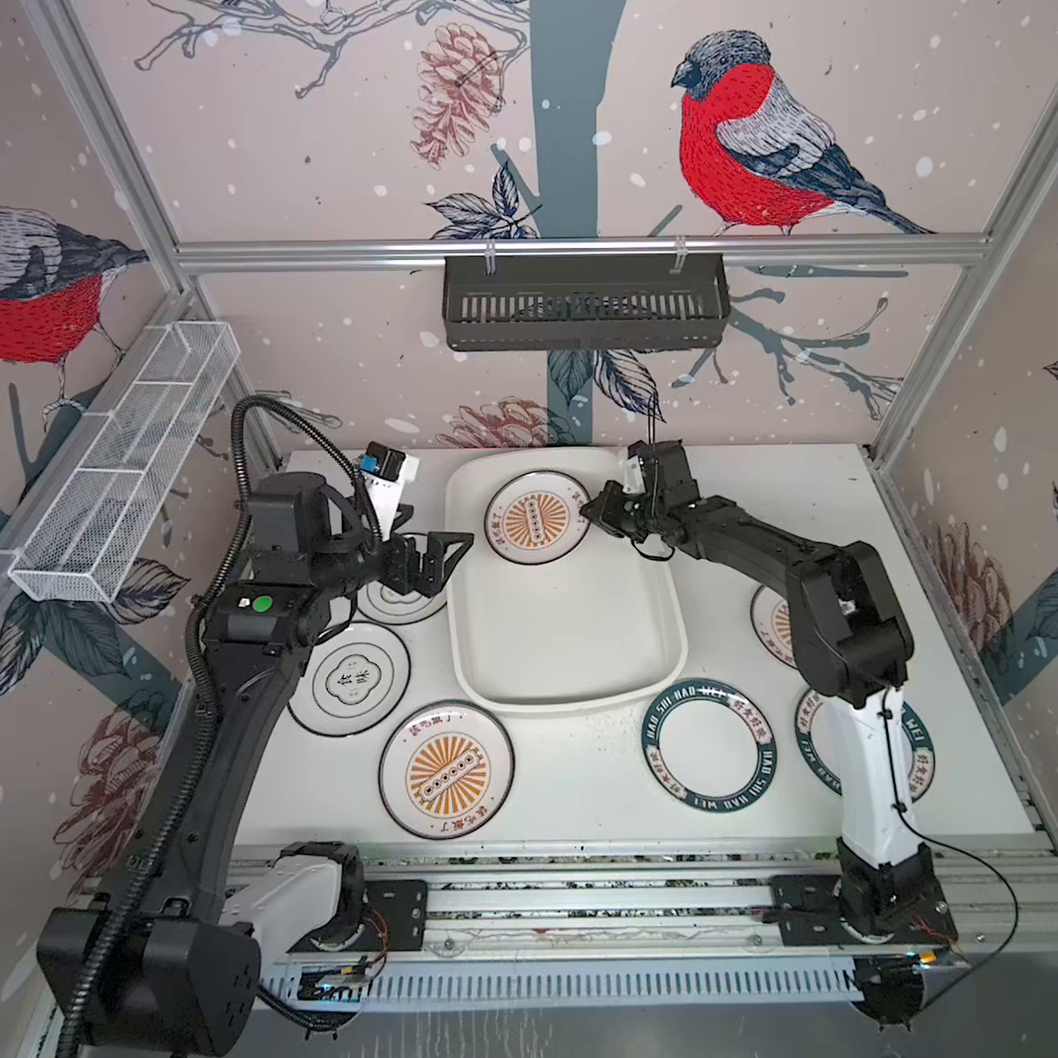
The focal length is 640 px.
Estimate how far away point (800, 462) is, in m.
1.22
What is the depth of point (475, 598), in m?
1.03
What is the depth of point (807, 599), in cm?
58.7
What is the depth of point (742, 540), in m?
0.72
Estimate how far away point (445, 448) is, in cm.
126.9
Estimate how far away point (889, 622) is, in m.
0.60
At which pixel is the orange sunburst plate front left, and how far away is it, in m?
(446, 768), 0.857 m
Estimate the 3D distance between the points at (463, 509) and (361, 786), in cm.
46.5
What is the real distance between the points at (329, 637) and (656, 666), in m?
0.51
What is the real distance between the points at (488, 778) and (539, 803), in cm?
7.3
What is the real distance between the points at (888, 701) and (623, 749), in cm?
37.8
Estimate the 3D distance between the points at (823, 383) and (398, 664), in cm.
88.1
